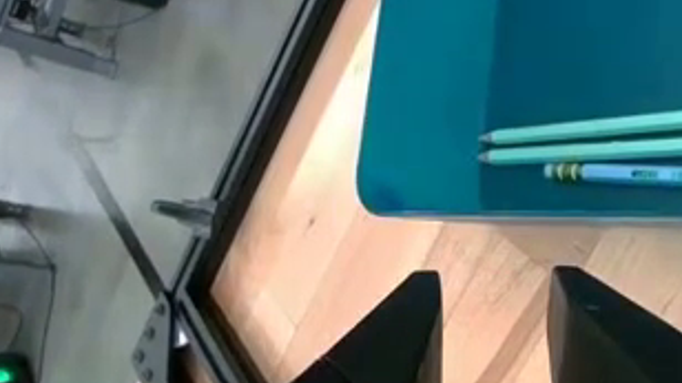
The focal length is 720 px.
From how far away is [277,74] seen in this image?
0.473 metres

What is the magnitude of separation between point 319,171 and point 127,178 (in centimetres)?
253.7

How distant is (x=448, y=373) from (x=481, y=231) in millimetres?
68

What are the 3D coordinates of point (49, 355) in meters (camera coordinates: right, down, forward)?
(-1.197, 0.680, 3.105)

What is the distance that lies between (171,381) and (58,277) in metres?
2.915

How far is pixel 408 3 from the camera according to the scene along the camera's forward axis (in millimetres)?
324

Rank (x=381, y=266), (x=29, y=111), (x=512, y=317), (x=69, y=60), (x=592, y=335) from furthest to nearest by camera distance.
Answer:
(x=29, y=111) → (x=69, y=60) → (x=381, y=266) → (x=512, y=317) → (x=592, y=335)

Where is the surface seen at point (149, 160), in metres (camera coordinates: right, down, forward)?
(-0.696, -0.115, 2.724)

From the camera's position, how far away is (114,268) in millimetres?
2775

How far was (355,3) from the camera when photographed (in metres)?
0.446

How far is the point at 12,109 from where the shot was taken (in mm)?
4198

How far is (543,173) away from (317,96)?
18.9cm

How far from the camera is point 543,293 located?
0.302 m

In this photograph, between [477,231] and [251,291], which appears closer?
[477,231]

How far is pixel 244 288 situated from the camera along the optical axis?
1.583 feet

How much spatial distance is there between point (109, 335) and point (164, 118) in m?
0.814

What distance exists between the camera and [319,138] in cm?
44.8

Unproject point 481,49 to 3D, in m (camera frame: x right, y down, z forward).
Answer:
(0.070, -0.070, 0.346)

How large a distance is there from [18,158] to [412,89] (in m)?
4.003

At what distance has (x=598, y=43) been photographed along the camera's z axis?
0.301m

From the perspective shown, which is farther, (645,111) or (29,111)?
(29,111)

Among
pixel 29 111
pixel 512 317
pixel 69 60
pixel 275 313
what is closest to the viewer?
pixel 512 317

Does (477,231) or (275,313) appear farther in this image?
(275,313)
